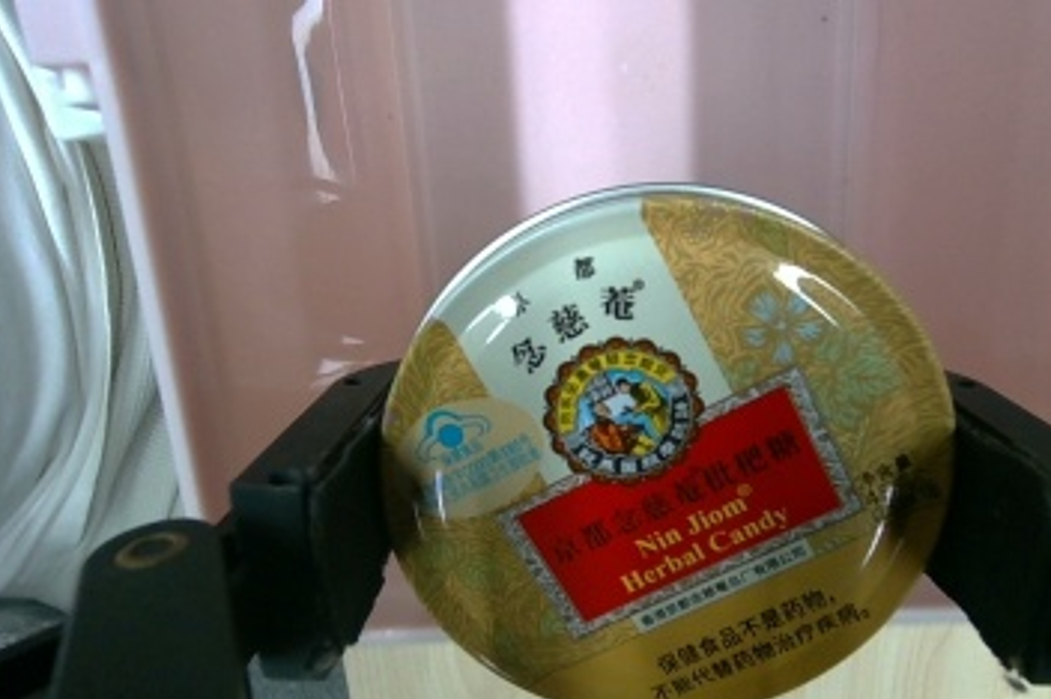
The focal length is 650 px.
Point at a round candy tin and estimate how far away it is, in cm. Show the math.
Pixel: (667, 413)
Opposite edges: (386, 449), (950, 449)
Size in pixels = 950 − 386 = 564 px
Actual size ≈ 6.3 cm
Distance = focal length × actual size / size in pixels = 650 × 6.3 / 564 = 7.3 cm
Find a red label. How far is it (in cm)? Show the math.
Pixel: (625, 536)
Opposite edges: (552, 572), (813, 445)
Size in pixels = √((813 − 552)² + (572 − 445)²) = 290 px
Actual size ≈ 3.2 cm
Distance = focal length × actual size / size in pixels = 650 × 3.2 / 290 = 7.2 cm
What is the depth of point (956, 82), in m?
0.201
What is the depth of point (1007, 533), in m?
0.067
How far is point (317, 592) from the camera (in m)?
0.064
